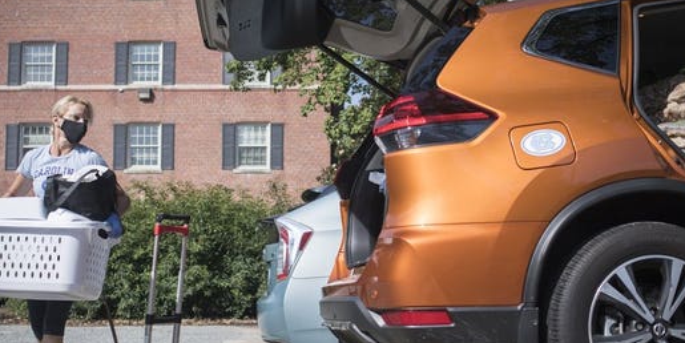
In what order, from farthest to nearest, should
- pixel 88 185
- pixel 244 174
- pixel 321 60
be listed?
1. pixel 244 174
2. pixel 321 60
3. pixel 88 185

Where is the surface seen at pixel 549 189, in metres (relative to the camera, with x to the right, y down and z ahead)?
(0.77, 0.07, 2.85)

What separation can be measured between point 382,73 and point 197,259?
14.3 ft

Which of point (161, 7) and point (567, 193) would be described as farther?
point (161, 7)

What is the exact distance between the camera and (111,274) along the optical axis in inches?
484

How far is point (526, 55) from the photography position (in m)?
3.08

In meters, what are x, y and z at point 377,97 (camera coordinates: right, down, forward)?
(0.70, -1.50, 15.50)

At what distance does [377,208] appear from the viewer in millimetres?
4023

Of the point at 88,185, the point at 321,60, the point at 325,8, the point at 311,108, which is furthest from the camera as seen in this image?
the point at 311,108

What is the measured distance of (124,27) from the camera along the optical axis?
28.0 m

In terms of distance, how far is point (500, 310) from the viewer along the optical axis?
9.23 feet

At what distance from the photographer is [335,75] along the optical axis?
15.2 meters

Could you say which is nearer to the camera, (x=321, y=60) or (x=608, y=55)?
(x=608, y=55)

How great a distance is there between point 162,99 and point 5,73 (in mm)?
5998

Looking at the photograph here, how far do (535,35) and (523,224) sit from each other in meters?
0.82

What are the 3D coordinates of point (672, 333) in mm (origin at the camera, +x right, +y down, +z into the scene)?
(1229, 603, 2845)

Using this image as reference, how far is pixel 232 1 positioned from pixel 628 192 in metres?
2.00

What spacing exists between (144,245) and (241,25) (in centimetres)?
944

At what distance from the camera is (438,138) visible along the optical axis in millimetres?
2944

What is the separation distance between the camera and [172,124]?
27.7m

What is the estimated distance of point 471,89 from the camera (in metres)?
2.98

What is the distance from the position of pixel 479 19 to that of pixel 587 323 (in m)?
1.30

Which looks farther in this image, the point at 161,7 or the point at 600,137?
the point at 161,7
